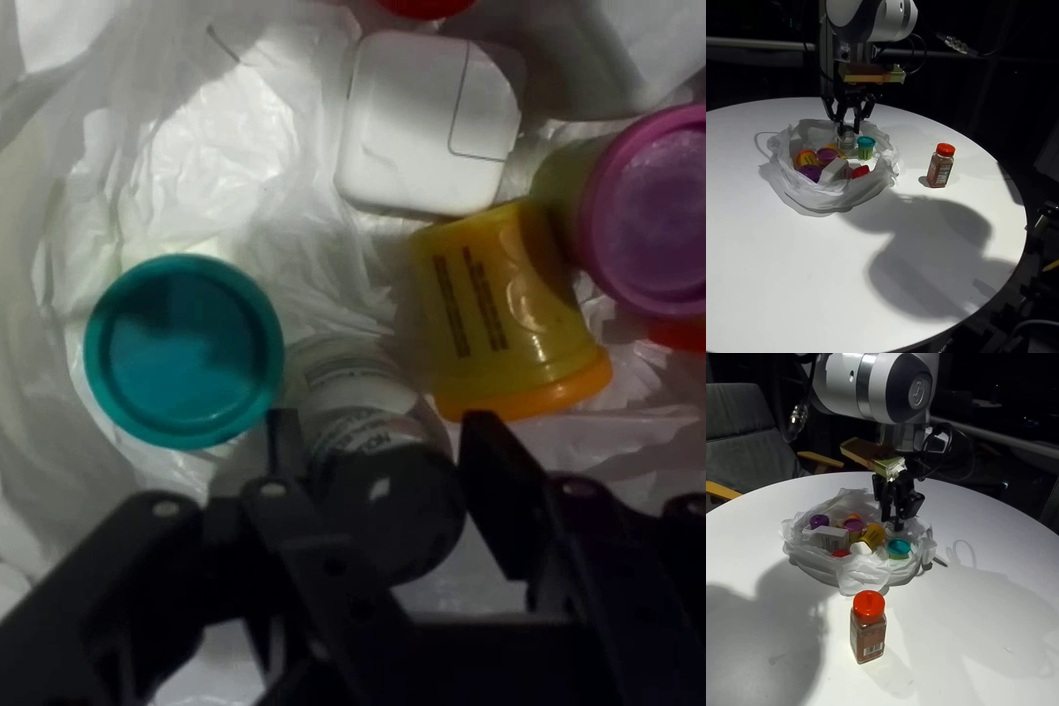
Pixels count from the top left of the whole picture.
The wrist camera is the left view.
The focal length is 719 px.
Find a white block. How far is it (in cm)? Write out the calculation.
Pixel: (425, 123)
Opposite edges: (418, 214), (445, 37)
Span in pixels = √((445 − 418)² + (214 − 37)²) = 179 px
True span ≈ 4.5 cm
Distance = focal length × true span ÷ span in pixels = 719 × 4.5 ÷ 179 = 18.1 cm
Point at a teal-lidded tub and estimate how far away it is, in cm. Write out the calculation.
Pixel: (182, 350)
Opposite edges: (83, 353), (283, 353)
Span in pixels = 283 − 83 = 200 px
True span ≈ 5.1 cm
Distance = focal length × true span ÷ span in pixels = 719 × 5.1 ÷ 200 = 18.3 cm
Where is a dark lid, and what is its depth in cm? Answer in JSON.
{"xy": [391, 517], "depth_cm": 15.6}
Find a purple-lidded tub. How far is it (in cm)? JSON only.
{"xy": [692, 210], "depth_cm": 17.7}
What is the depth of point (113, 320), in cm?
18.2
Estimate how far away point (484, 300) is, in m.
0.195
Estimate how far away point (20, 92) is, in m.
0.161
